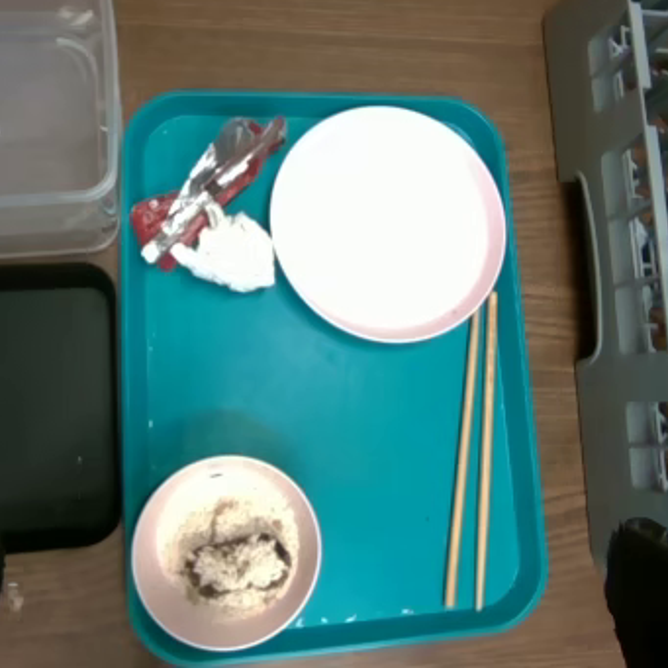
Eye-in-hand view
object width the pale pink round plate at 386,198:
18.5cm
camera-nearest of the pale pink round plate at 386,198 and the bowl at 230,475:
the bowl
